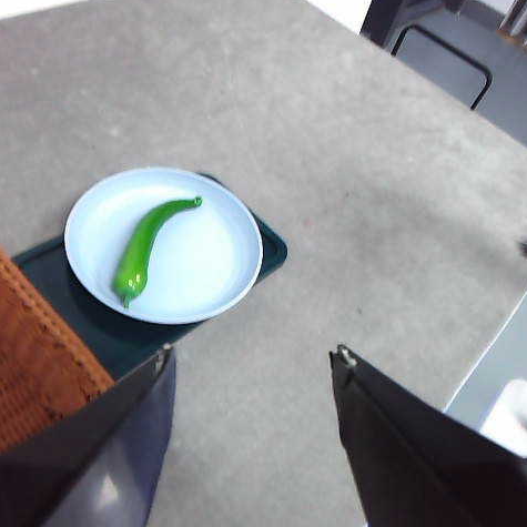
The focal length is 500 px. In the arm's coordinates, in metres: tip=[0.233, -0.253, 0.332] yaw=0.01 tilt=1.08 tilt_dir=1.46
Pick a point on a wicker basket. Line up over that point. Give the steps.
Wicker basket: at (14, 371)
Going straight down, the gripper lands: below the picture
Offset right in the picture ≈ -0.138 m
Offset up in the picture ≈ 0.140 m
Picture right, in the arm's axes = (cos(yaw), sin(yaw)) = (cos(0.01), sin(0.01)) = (1.000, 0.010)
Picture up, in the arm's axes = (-sin(yaw), cos(yaw)) = (-0.010, 1.000)
Move = offset right * picture right + offset up * picture up = -0.138 * (1.000, 0.010) + 0.140 * (-0.010, 1.000) = (-0.139, 0.139) m
Target = tip + move = (0.233, -0.253) + (-0.139, 0.139) = (0.094, -0.114) m
Distance to move = sqrt((-0.139)^2 + 0.139^2) = 0.197 m
Lined up to begin with (within 0.02 m)? 0.197 >= 0.02, so no
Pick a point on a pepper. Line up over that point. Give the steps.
Pepper: at (132, 271)
Going straight down, the gripper lands: below the picture
Offset right in the picture ≈ -0.060 m
Offset up in the picture ≈ 0.247 m
Picture right, in the arm's axes = (cos(yaw), sin(yaw)) = (cos(0.01), sin(0.01)) = (1.000, 0.010)
Picture up, in the arm's axes = (-sin(yaw), cos(yaw)) = (-0.010, 1.000)
Move = offset right * picture right + offset up * picture up = -0.060 * (1.000, 0.010) + 0.247 * (-0.010, 1.000) = (-0.062, 0.246) m
Target = tip + move = (0.233, -0.253) + (-0.062, 0.246) = (0.171, -0.007) m
Distance to move = sqrt((-0.062)^2 + 0.246^2) = 0.254 m
Lined up to begin with (within 0.02 m)? 0.254 >= 0.02, so no
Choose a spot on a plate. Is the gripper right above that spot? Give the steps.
Plate: at (206, 254)
Going straight down, the gripper lands: below the picture
Offset right in the picture ≈ 0.013 m
Offset up in the picture ≈ 0.297 m
Picture right, in the arm's axes = (cos(yaw), sin(yaw)) = (cos(0.01), sin(0.01)) = (1.000, 0.010)
Picture up, in the arm's axes = (-sin(yaw), cos(yaw)) = (-0.010, 1.000)
Move = offset right * picture right + offset up * picture up = 0.013 * (1.000, 0.010) + 0.297 * (-0.010, 1.000) = (0.010, 0.297) m
Target = tip + move = (0.233, -0.253) + (0.010, 0.297) = (0.243, 0.044) m
Distance to move = sqrt(0.010^2 + 0.297^2) = 0.297 m
Lined up (within 0.02 m)? 0.297 >= 0.02, so no
